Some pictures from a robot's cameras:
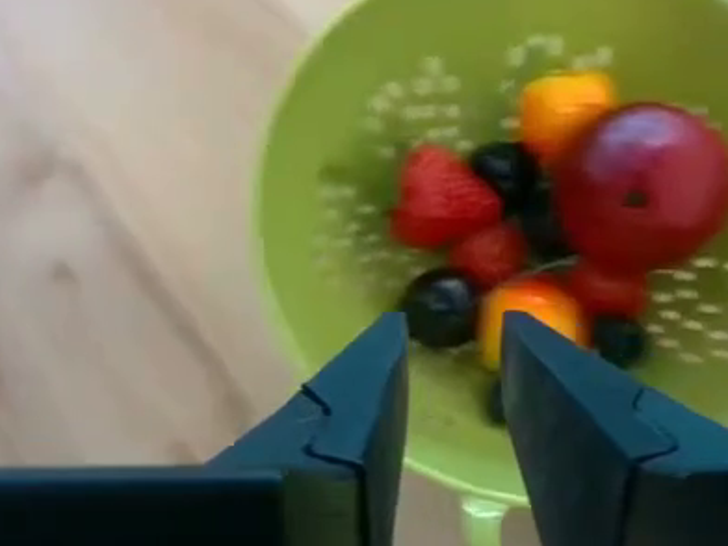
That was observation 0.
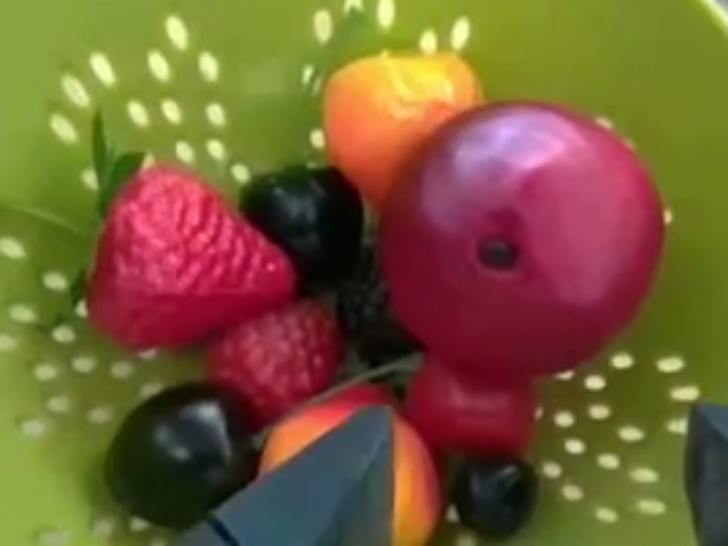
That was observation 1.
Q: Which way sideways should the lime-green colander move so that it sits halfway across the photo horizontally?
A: Right.
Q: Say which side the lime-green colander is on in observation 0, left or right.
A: Right.
